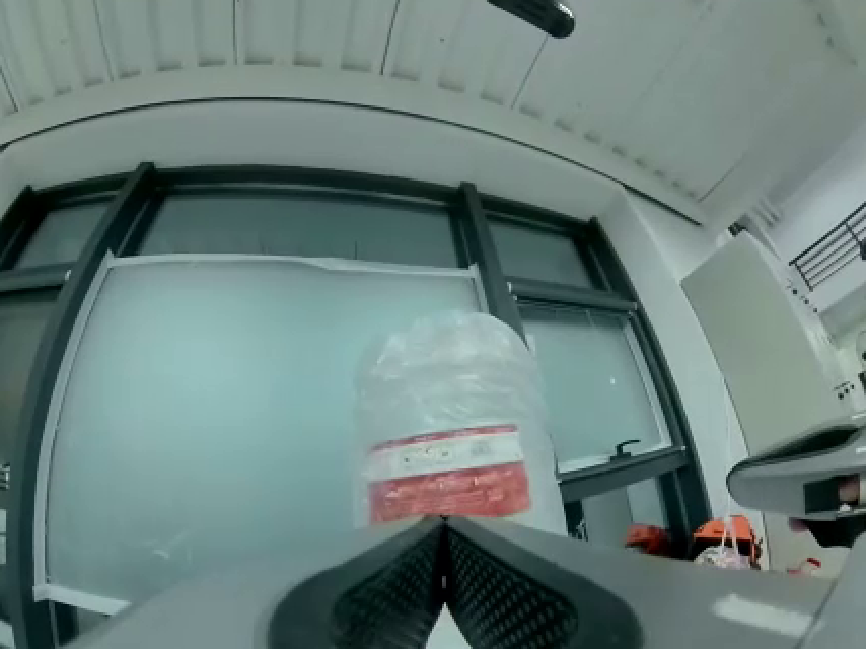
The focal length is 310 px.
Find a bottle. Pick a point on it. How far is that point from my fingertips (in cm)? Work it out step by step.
Where the fingertips would meet: at (456, 508), depth ≈ 11.0 cm
Bottle: at (447, 416), depth ≈ 32.4 cm
Ahead = object depth - fingertip depth = 32.4 - 11.0 = 21.4 cm
Right of the fingertips ≈ 0.4 cm
Down from the fingertips ≈ -0.1 cm
Total distance = sqrt(ahead^2 + right^2 + down^2) = sqrt(21.4^2 + 0.4^2 + (-0.1)^2) = 21.4 cm
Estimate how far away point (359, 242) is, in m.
1.381
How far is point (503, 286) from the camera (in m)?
1.243
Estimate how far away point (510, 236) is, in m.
1.701
